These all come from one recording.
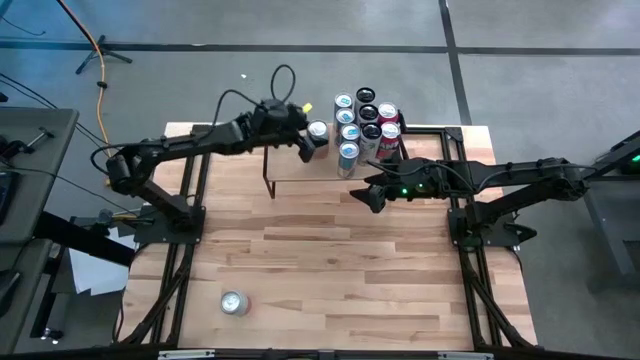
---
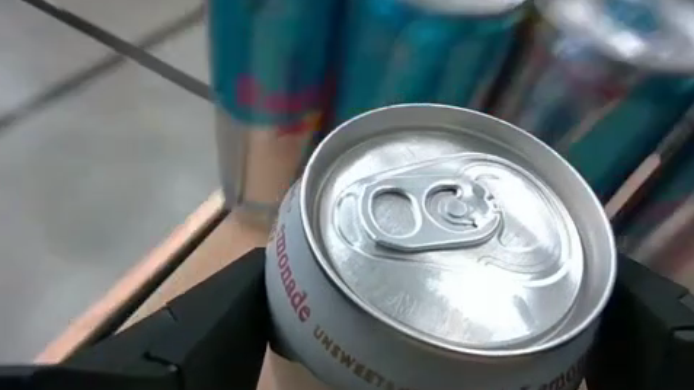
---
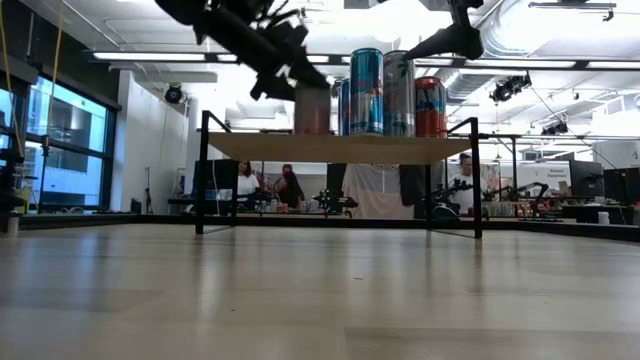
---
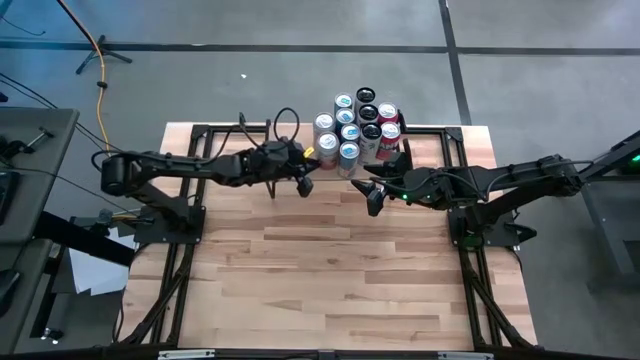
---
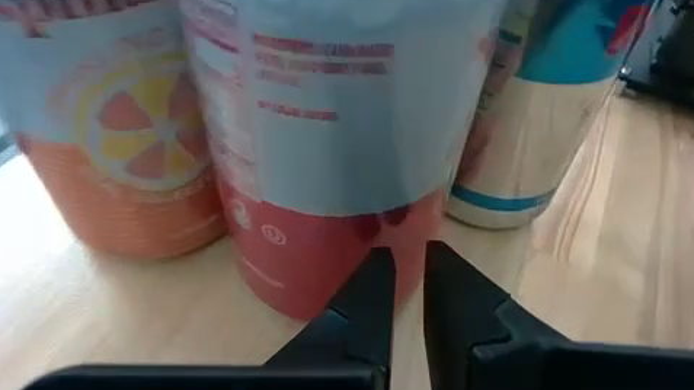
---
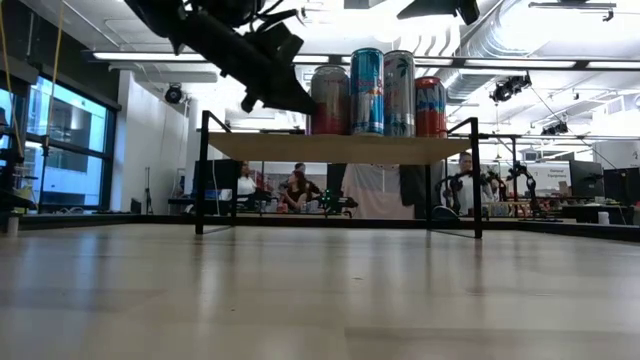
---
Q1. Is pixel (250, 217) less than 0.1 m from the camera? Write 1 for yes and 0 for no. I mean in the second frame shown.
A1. 0

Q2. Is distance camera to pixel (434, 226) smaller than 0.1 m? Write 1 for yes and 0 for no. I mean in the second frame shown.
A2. 1

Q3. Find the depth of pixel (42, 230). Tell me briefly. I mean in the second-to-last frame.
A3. Measured from the camera, pixel (42, 230) is 0.165 m away.

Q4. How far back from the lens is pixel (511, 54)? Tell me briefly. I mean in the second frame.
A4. The camera is separated from pixel (511, 54) by 0.134 m.

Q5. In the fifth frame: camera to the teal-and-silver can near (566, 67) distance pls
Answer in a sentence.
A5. Seen from the camera, the teal-and-silver can near (566, 67) lies at a depth of 0.120 m.

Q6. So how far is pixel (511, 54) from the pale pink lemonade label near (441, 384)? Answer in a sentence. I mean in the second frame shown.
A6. The straight-line distance between pixel (511, 54) and the pale pink lemonade label near (441, 384) is 0.100 m.

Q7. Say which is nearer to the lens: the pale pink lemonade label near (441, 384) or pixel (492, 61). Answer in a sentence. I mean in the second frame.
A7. Comparing how far the pale pink lemonade label near (441, 384) and pixel (492, 61) are from the camera, the nearer is the pale pink lemonade label near (441, 384).

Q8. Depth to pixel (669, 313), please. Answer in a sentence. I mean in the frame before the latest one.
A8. From where the picture was taken, pixel (669, 313) is about 0.318 m away.

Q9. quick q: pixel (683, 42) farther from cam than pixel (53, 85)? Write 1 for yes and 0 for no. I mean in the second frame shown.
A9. 0

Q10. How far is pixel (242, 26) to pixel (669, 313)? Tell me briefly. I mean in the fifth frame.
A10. The 3D distance between pixel (242, 26) and pixel (669, 313) comes to 0.358 m.

